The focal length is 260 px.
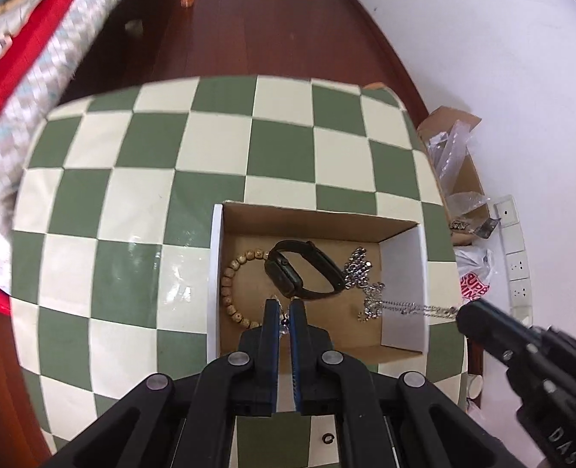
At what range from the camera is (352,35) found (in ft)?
3.717

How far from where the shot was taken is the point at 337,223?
0.751 feet

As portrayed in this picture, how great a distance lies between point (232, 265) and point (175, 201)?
9.0 centimetres

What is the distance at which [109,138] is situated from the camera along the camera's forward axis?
24.6cm

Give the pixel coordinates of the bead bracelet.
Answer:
(233, 281)

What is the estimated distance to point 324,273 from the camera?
0.853 feet

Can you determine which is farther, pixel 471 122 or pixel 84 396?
pixel 471 122

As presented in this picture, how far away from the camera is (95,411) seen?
0.170 m

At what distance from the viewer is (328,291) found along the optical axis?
262 mm

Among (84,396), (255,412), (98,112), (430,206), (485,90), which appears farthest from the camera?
(485,90)

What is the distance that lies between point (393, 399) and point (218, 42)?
1264mm

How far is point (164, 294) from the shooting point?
225 millimetres

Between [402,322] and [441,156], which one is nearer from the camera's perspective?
[402,322]

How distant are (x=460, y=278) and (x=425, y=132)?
19.01 inches

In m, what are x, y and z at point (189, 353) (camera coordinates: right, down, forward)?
(-0.092, 0.112, 0.216)

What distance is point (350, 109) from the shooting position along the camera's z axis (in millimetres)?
336

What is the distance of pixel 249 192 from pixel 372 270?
157mm

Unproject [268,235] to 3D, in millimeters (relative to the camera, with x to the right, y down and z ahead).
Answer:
(-19, 2, 257)
